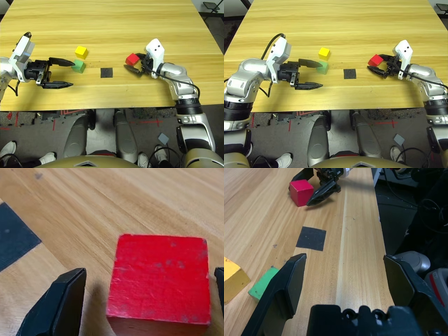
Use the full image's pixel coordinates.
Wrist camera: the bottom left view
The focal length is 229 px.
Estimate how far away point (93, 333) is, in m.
0.119
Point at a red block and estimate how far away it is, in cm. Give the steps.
Pixel: (161, 285)
Opposite edges: (109, 285), (209, 291)
Size in the image = sqrt((209 - 109)^2 + (291 - 285)^2) = 100 px
Real size: about 3.7 cm
Distance = focal length * real size / size in the image = 229 * 3.7 / 100 = 8.5 cm
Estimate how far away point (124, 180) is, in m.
0.177
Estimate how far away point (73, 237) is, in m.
0.152
